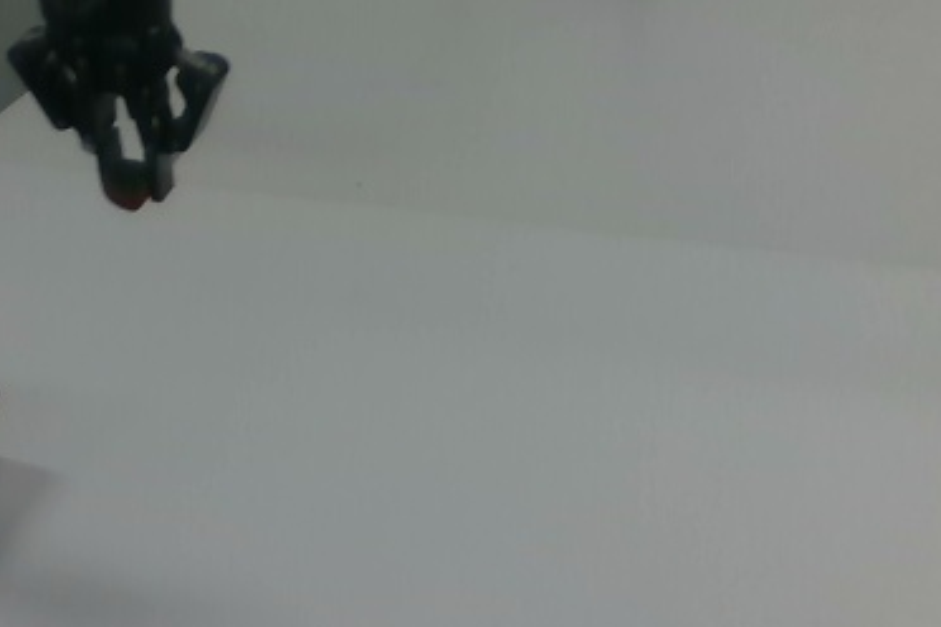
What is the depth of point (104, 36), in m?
0.844
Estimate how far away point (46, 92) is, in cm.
91.6
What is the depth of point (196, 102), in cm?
87.7
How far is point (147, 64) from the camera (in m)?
0.874
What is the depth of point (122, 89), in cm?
88.6
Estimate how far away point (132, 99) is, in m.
0.888
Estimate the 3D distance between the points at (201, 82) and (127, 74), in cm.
4.3
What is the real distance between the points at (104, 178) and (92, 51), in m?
0.092
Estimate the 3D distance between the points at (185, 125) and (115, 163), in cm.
7.6
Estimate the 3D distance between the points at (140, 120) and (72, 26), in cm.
7.7
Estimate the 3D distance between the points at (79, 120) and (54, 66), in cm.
3.5
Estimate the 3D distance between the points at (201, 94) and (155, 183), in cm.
8.2
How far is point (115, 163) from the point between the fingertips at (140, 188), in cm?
2.3
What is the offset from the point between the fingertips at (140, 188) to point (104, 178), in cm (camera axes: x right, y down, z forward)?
-2.1, -0.6, -1.0
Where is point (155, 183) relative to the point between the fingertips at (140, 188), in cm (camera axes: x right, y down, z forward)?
1.2, -0.2, -2.3
